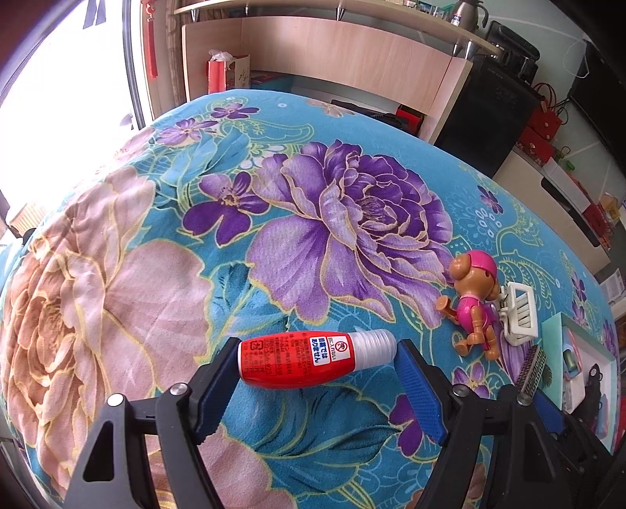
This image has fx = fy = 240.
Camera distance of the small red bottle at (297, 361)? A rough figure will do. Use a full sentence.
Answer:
The small red bottle at (297, 361) is at a depth of 10cm.
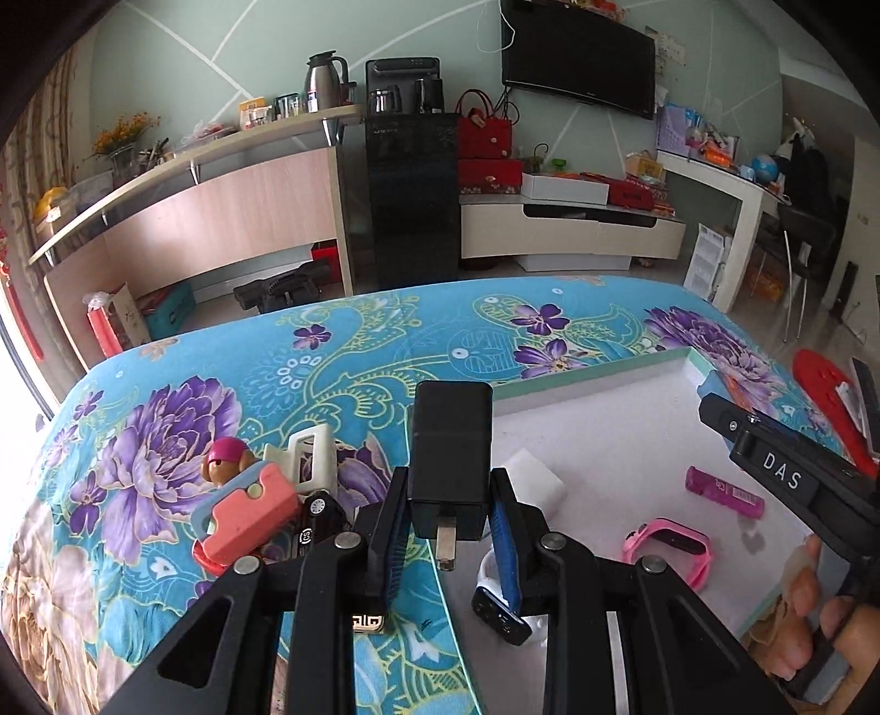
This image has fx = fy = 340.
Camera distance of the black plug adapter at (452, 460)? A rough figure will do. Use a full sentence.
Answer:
The black plug adapter at (452, 460) is at a depth of 11cm.
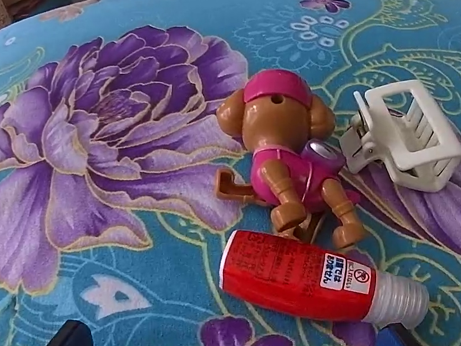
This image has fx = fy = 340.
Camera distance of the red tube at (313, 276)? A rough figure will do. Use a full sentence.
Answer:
The red tube at (313, 276) is at a depth of 11cm.
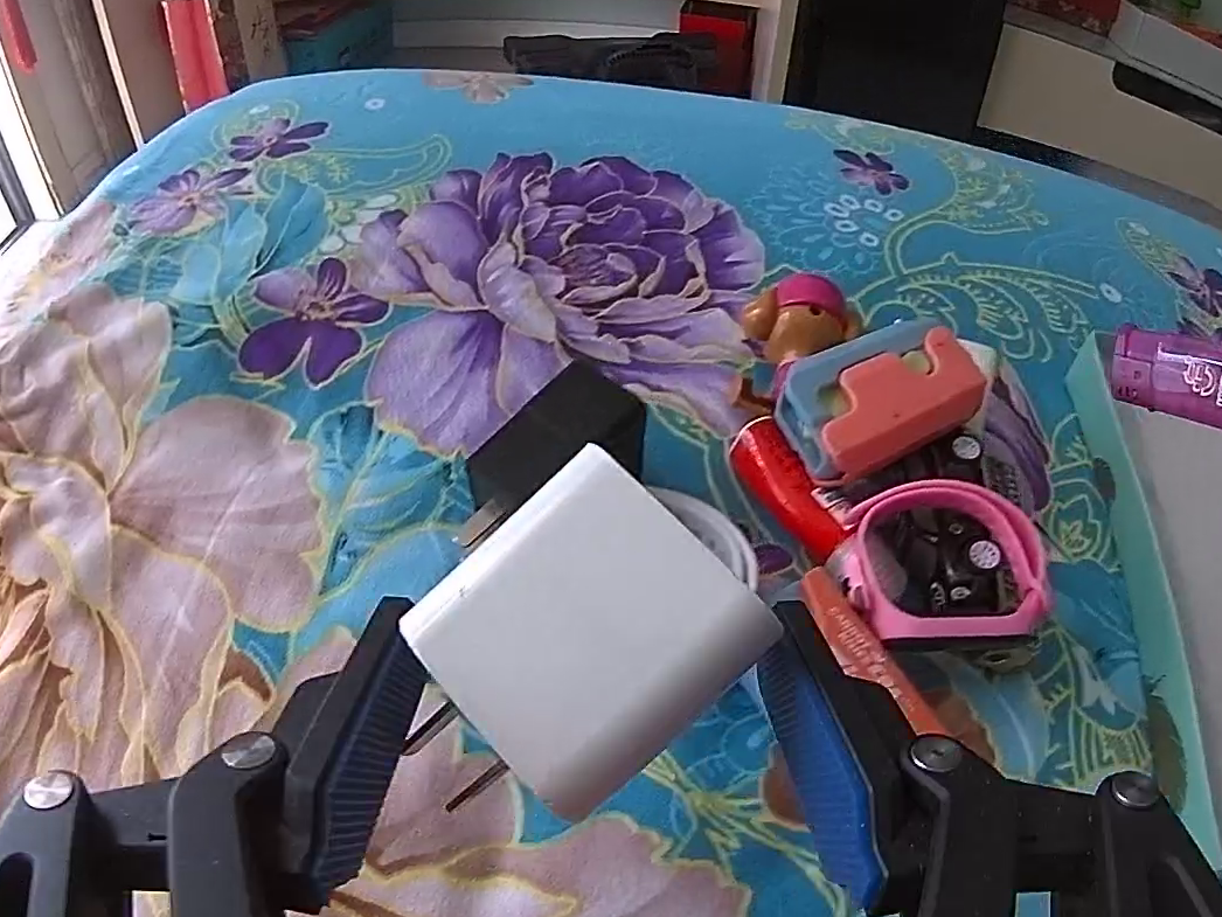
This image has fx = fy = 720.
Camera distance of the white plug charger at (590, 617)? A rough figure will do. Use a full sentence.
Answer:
The white plug charger at (590, 617) is at a depth of 10cm.
